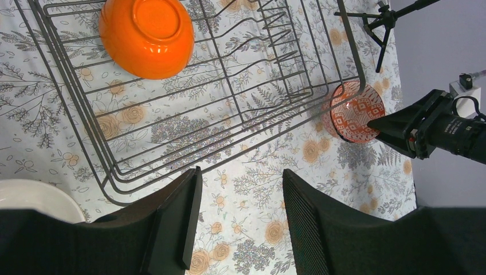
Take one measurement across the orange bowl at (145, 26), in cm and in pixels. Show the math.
True size ≈ 10.9 cm
Edge pixels: (101, 39), (193, 39)
Apparent size = 193 − 101 = 92 px
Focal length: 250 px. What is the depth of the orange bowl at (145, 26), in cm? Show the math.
Distance from the camera = focal length × true size / apparent size = 250 × 10.9 / 92 = 29.6 cm
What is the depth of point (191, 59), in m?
0.377
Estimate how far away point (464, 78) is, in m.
0.412
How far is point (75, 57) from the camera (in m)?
0.302
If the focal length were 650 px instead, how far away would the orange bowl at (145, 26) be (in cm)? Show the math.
Distance from the camera = focal length × true size / apparent size = 650 × 10.9 / 92 = 77.0 cm
